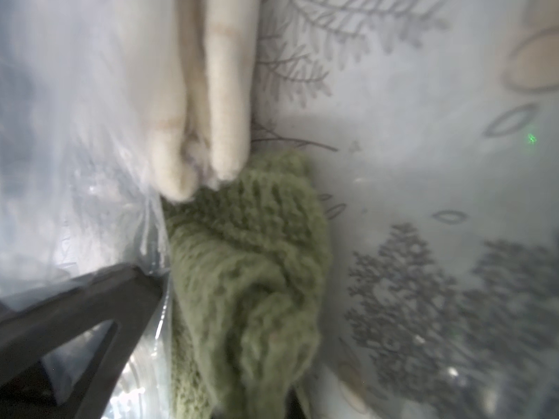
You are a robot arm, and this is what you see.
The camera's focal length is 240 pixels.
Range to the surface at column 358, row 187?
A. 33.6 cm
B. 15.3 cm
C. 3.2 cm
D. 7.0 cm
D
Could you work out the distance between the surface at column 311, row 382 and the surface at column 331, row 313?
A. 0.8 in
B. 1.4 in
B
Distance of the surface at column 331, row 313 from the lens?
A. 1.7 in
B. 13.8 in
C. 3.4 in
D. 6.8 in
C
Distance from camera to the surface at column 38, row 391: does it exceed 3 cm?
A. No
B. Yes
B
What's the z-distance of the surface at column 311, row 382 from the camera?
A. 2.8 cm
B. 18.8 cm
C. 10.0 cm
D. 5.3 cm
C
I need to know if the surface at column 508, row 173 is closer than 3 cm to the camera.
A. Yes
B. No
B
